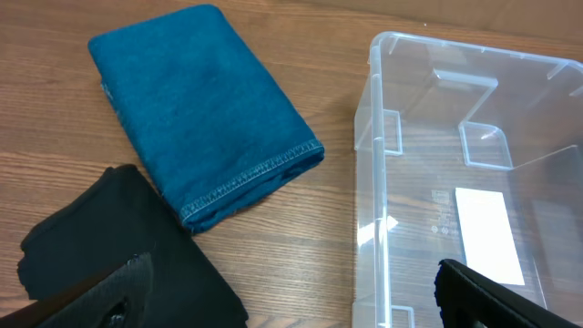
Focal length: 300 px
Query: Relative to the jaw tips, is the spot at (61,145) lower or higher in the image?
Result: higher
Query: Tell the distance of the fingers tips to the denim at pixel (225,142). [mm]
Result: 270 mm
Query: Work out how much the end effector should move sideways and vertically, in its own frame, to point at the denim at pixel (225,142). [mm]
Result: left by 79 mm and down by 57 mm
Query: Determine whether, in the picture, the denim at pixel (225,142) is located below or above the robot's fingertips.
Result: above
